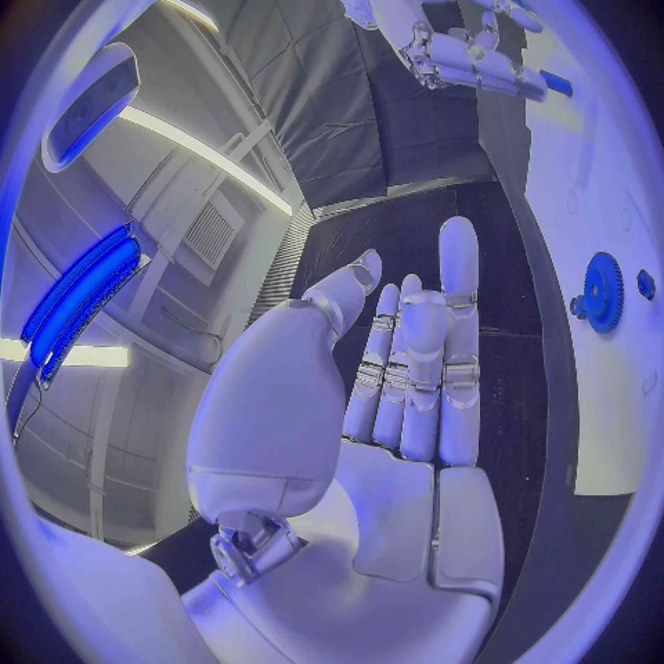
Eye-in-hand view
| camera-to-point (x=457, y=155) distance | 72.2 centimetres |
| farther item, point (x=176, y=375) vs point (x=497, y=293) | point (x=176, y=375) |
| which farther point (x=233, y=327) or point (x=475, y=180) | point (x=233, y=327) |
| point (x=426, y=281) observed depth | 75.6 centimetres |
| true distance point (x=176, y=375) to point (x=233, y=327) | 63.2 centimetres |
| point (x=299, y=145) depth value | 90.0 centimetres |
